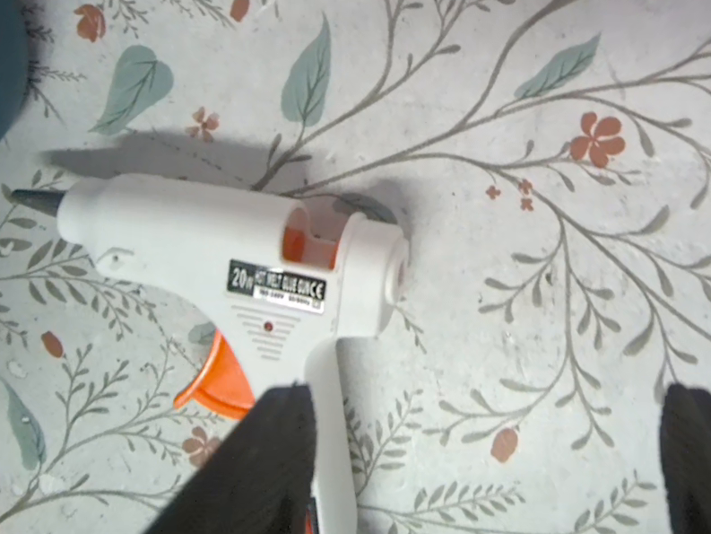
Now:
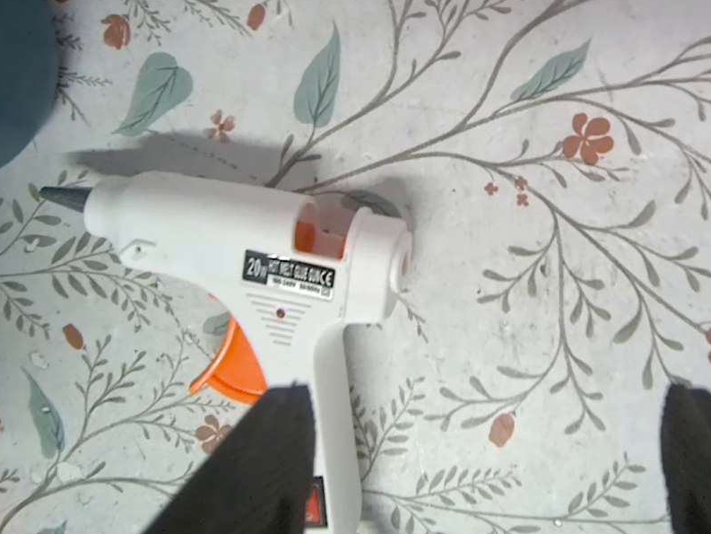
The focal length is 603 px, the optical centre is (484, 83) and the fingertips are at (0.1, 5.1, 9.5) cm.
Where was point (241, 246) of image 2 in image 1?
[225, 255]
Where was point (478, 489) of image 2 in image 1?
[479, 505]
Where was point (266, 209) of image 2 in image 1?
[251, 216]
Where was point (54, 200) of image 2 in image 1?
[27, 204]
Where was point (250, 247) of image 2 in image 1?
[235, 256]
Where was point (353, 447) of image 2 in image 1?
[347, 462]
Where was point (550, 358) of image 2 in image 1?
[556, 371]
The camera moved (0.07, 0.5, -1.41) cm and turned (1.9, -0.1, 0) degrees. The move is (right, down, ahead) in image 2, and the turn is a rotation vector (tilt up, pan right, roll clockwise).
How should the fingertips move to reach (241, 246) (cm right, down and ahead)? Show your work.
Same point in image 1: (225, 255)
Lens distortion: small
With the camera's turn undone = (225, 255) rotated by (-1.9, 0.1, 0) degrees = (224, 277)
Parallax in y = 277 − 246 = 31 px
Pixels from centre = 277 − 83 = 194 px
Depth = (focal length × move down − pixels from centre × move ahead) / parallax = (603 × 0.5 − 194 × (-1.41)) / 31 = (301.5 − (-273.54)) / 31 = 575.04 / 31 = 18.5 cm
Right of the camera ≈ -7.5 cm
Down from the camera ≈ 4.7 cm
From the fingertips = (right, down, depth) − fingertips = (-7.5, 4.7, 18.5) − (0.1, 5.1, 9.5) = (-7.6, -0.4, 9.0) cm
Between the fingers? no
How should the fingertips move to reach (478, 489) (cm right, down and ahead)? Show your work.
Same point in image 1: (479, 505)
Lens distortion: small
With the camera's turn undone = (479, 505) rotated by (-1.9, 0.1, 0) degrees = (480, 536)
Parallax in y = 536 − 489 = 47 px
Pixels from centre = 536 − 83 = 453 px
Depth = (focal length × move down − pixels from centre × move ahead) / parallax = (603 × 0.5 − 453 × (-1.41)) / 47 = (301.5 − (-638.73)) / 47 = 940.23 / 47 = 20.0 cm
Right of the camera ≈ -0.2 cm
Down from the camera ≈ 12.6 cm
From the fingertips = (right, down, depth) − fingertips = (-0.2, 12.6, 20.0) − (0.1, 5.1, 9.5) = (-0.3, 7.5, 10.5) cm
Between the fingers? no
